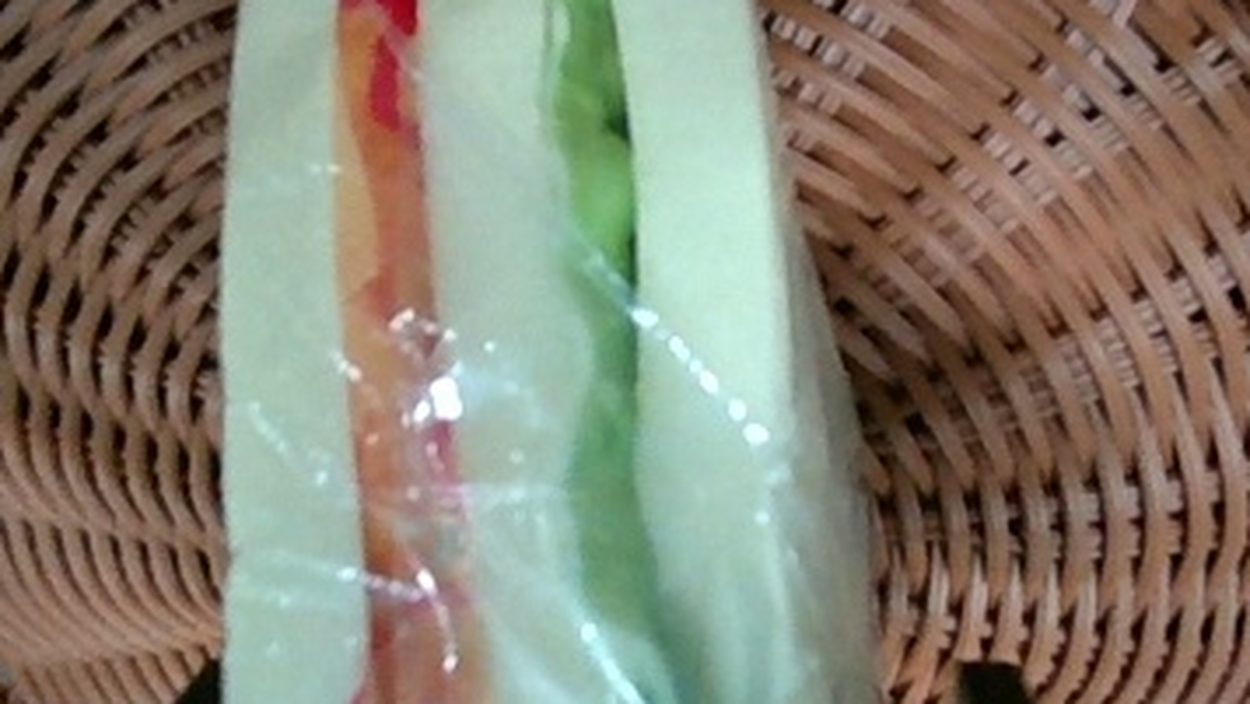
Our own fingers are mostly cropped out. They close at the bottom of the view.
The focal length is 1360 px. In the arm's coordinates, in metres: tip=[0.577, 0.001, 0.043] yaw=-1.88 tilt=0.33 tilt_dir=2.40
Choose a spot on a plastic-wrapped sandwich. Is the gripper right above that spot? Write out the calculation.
Plastic-wrapped sandwich: pixel (505, 453)
Spot straight below the gripper: (664, 548)
Gap right in the image ≈ -0.001 m
Gap up in the image ≈ 0.058 m
Image right, in the arm's axes = (cos(yaw), sin(yaw)) = (cos(-1.88), sin(-1.88)) = (-0.304, -0.953)
Image up, in the arm's axes = (-sin(yaw), cos(yaw)) = (0.953, -0.304)
Move = gap right × image right + gap up × image up = -0.001 × (-0.304, -0.953) + 0.058 × (0.953, -0.304) = (0.056, -0.017) m
Target = tip + move = (0.577, 0.001) + (0.056, -0.017) = (0.633, -0.016) m
Distance to move = √(0.056² + (-0.017)²) = 0.059 m
Lined up (within 0.02 m)? 0.059 ≥ 0.02, so no
